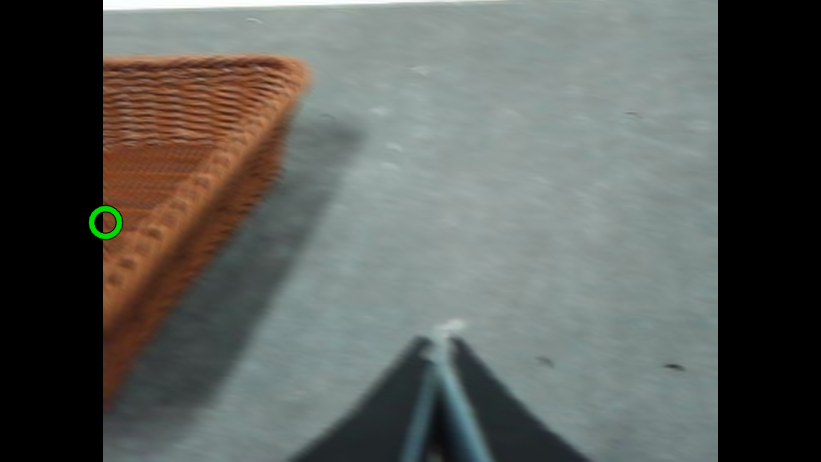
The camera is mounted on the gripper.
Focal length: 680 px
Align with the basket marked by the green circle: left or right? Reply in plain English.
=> Hmm, left.
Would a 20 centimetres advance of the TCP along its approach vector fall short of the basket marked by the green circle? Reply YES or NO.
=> YES.
